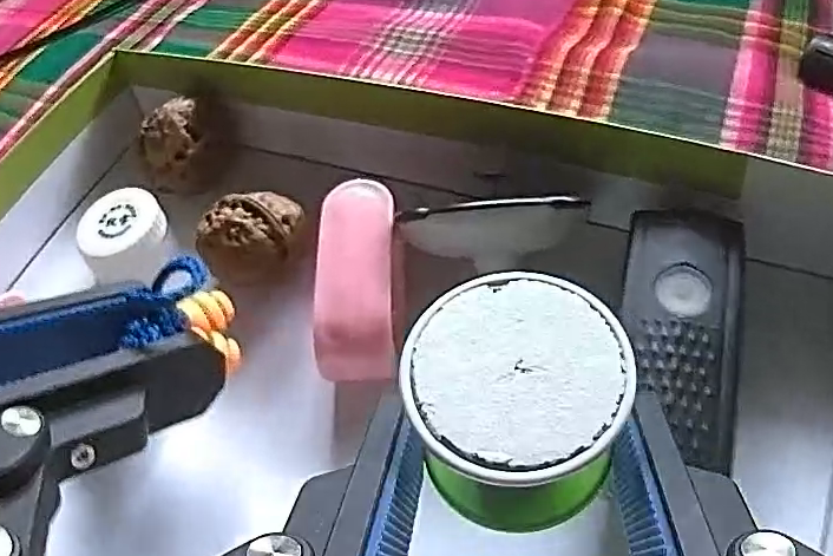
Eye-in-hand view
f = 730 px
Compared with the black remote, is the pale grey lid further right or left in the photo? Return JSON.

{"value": "left"}

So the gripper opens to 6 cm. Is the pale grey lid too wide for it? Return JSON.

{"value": false}

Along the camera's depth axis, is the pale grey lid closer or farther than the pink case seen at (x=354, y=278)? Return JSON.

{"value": "closer"}

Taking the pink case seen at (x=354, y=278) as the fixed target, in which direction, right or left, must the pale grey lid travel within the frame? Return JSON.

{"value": "left"}

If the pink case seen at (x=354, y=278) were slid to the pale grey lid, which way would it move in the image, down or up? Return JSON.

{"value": "down"}

